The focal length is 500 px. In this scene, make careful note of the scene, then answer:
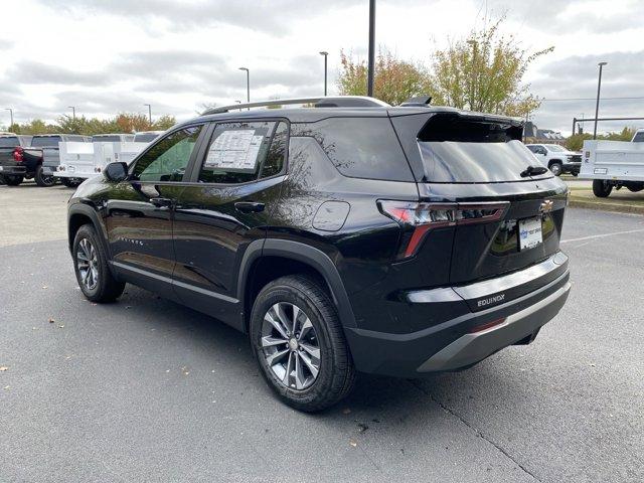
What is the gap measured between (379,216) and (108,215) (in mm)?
3031

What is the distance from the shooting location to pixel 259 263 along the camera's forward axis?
316cm

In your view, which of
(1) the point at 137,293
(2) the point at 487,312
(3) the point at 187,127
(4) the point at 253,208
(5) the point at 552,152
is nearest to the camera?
(2) the point at 487,312

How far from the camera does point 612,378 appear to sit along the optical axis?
3414 millimetres

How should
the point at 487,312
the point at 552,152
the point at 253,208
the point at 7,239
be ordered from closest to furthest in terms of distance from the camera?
the point at 487,312
the point at 253,208
the point at 7,239
the point at 552,152

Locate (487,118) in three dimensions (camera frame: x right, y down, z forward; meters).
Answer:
(0.96, -0.72, 2.92)

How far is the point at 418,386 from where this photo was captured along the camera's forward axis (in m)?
3.35

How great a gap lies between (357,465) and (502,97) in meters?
15.5

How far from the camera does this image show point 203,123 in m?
3.78

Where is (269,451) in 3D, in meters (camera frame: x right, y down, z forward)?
(-0.28, 1.10, 2.62)

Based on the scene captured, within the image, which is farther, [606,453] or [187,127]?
[187,127]

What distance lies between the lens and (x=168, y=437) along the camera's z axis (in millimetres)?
2736

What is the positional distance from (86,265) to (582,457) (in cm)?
459

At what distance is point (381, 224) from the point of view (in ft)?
8.15

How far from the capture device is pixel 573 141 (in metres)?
52.5

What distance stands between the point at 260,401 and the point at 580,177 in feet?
45.7

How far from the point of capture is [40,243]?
808 centimetres

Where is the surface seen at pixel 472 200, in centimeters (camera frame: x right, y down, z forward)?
(74, -20, 248)

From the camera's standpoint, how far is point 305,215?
9.25 feet

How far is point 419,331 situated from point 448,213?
0.60 meters

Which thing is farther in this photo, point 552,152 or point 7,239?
point 552,152

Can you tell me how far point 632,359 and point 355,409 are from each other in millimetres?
2184

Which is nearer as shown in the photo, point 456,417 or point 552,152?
point 456,417
